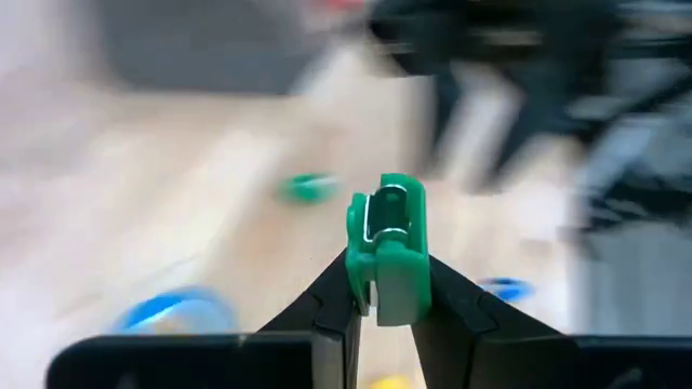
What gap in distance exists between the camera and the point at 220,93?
31.4cm

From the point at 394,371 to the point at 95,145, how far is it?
0.29m

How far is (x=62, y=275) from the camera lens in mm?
212

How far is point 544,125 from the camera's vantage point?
15.3 cm

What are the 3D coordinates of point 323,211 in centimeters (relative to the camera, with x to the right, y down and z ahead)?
(-2.3, 1.2, 32.1)

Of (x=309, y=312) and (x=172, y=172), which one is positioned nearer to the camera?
(x=309, y=312)

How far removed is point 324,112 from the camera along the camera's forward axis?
1.207 ft

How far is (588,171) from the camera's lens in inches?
22.17

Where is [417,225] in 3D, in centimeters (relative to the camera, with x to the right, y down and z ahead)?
(1.4, 0.6, 7.3)

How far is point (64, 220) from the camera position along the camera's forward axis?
22.3cm

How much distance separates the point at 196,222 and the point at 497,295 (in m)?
0.31

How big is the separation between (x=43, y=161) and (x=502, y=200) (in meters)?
0.47

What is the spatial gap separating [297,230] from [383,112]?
7.47 inches

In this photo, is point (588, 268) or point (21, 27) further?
point (588, 268)

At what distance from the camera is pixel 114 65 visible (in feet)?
0.88

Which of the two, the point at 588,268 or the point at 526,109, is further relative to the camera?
the point at 588,268

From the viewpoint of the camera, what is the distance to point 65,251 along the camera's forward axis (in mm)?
217

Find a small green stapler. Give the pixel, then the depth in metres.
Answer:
(388, 251), 0.067 metres
